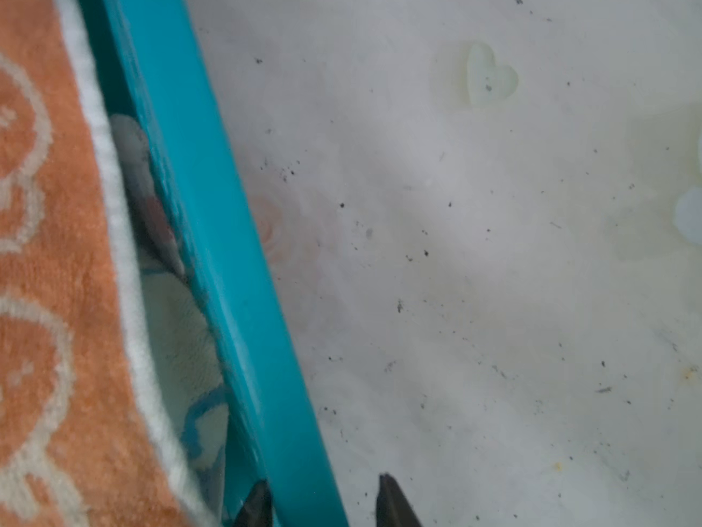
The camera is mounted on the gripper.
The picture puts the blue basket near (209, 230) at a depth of 7.5 centimetres.
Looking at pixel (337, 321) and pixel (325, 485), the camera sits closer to pixel (325, 485).
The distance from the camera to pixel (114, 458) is 8.3 centimetres.
